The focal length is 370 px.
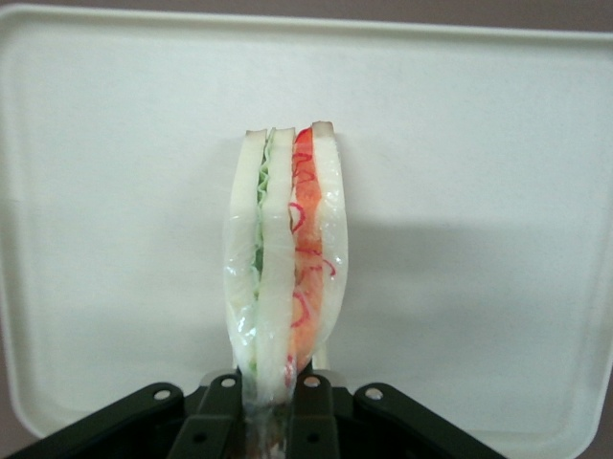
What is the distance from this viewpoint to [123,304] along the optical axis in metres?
0.24

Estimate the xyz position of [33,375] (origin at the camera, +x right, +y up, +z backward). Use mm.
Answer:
(-183, -94, -245)

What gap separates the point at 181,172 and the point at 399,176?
0.13 meters

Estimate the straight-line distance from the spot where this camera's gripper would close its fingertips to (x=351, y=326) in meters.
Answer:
0.09

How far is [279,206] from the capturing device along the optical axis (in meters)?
0.14

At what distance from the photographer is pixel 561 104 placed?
21.1 cm

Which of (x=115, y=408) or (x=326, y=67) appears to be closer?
(x=115, y=408)

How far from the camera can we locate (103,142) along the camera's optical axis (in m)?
0.22

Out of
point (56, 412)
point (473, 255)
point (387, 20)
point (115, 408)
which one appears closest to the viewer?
point (115, 408)

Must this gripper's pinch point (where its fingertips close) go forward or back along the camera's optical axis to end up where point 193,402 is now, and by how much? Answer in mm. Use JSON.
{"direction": "back", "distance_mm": 49}

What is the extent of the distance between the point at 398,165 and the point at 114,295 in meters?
0.20

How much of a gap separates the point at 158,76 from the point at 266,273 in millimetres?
148

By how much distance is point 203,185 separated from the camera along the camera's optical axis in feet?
0.73

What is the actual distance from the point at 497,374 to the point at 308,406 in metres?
0.19

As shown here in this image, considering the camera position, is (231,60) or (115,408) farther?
(231,60)

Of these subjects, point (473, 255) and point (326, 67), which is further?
point (473, 255)

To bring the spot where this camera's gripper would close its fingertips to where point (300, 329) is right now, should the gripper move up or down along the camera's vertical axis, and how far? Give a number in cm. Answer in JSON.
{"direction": "up", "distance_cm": 2.0}

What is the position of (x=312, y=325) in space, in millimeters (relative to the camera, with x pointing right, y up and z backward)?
(1, -32, -130)

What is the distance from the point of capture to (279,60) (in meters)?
0.21

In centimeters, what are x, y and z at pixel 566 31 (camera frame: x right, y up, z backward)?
(14.1, 11.2, -20.3)

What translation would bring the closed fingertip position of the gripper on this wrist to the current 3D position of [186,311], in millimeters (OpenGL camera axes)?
(-67, 3, -74)

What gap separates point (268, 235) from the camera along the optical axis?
5.30 inches

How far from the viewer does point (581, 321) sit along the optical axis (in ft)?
0.77

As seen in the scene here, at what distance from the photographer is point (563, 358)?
24.1cm

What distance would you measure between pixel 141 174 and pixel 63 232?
62mm

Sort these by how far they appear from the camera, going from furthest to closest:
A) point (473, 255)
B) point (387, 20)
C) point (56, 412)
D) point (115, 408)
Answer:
point (56, 412) > point (473, 255) > point (387, 20) > point (115, 408)

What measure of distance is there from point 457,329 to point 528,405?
7.6 cm
